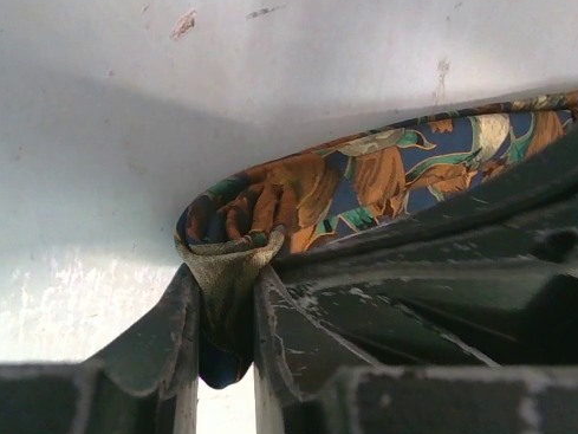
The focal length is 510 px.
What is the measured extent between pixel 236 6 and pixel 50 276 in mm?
100

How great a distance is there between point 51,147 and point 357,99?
129 mm

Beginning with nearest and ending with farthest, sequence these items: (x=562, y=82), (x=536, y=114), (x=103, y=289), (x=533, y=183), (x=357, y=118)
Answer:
(x=533, y=183)
(x=103, y=289)
(x=357, y=118)
(x=536, y=114)
(x=562, y=82)

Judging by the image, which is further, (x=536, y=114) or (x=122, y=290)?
(x=536, y=114)

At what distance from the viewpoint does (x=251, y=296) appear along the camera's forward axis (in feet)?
0.427

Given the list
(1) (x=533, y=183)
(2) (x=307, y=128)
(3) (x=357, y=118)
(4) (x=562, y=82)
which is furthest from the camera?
(4) (x=562, y=82)

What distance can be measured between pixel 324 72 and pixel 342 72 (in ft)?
0.033

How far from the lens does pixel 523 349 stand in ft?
0.444

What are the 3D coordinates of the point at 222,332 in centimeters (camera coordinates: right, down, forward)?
(-1.7, 2.9, 12.8)

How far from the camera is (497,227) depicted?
0.127 m

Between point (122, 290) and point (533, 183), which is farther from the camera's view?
point (122, 290)

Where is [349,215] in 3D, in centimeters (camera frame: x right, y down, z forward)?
(2.4, -0.1, 21.4)

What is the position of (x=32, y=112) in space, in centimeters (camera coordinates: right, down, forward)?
(-6.6, -2.7, 12.4)

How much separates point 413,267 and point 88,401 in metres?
0.106

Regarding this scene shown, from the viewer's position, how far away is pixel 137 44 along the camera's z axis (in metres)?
0.138

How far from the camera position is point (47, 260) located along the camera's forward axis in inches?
5.48

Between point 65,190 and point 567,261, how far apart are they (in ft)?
0.405

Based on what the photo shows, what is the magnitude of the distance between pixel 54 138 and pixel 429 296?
0.351ft

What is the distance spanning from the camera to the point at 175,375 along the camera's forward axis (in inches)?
2.70

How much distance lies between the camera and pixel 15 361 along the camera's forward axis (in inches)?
5.59

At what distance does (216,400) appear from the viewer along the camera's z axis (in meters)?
0.214

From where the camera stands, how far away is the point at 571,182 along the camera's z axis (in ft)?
0.400

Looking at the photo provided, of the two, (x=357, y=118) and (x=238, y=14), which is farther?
(x=357, y=118)
